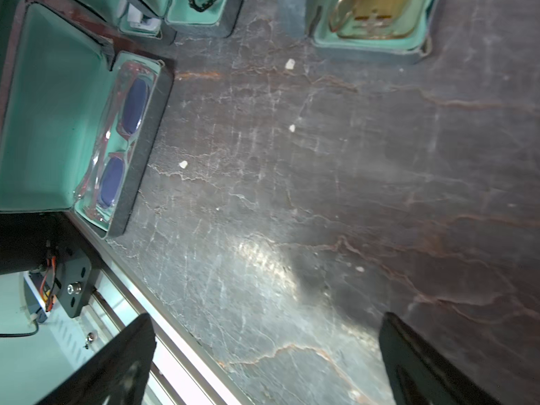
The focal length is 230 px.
Input: How far does the hand need to go straight ahead to be even with the case near 304,9?
Output: Still 82 mm.
Input: For alignment with the case near 304,9, would you move the gripper left or right?
Output: The answer is right.
